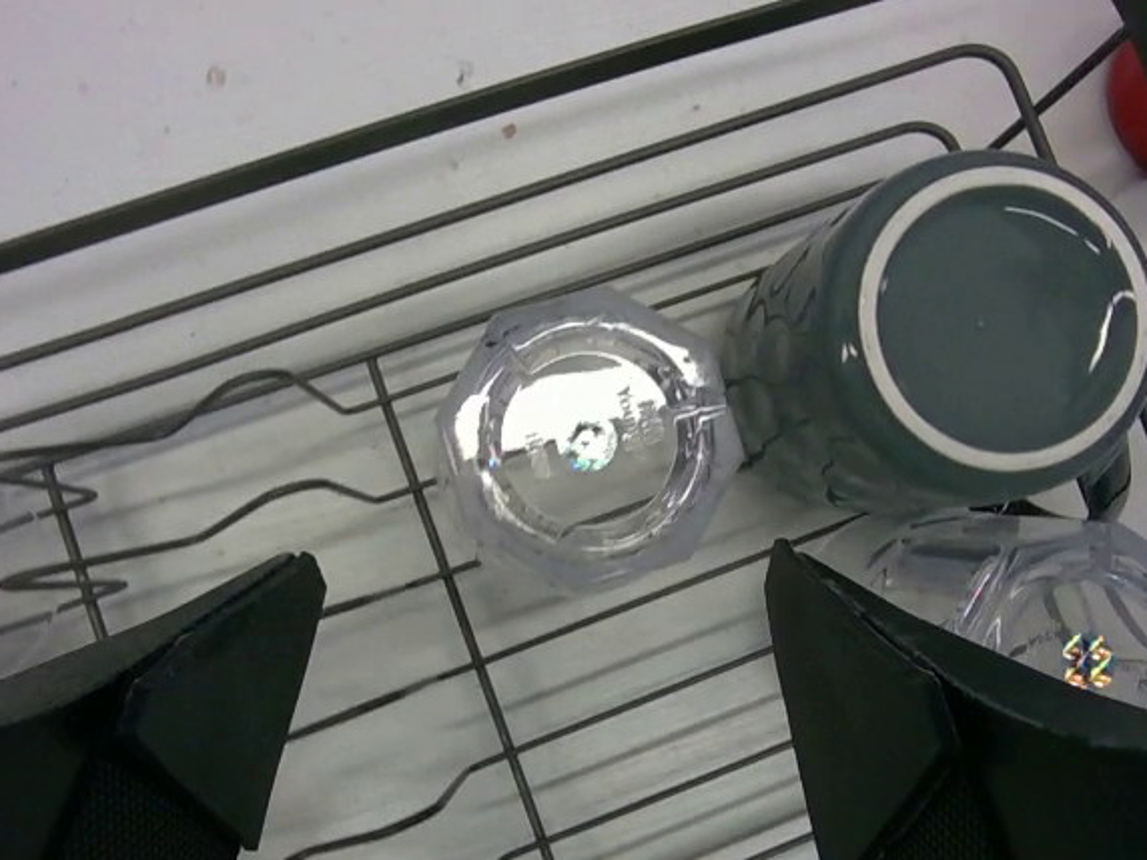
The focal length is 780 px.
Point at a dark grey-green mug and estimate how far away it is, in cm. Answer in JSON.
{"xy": [951, 349], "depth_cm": 17.8}
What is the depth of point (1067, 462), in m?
0.18
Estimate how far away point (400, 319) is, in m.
0.28
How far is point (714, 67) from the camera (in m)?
0.30
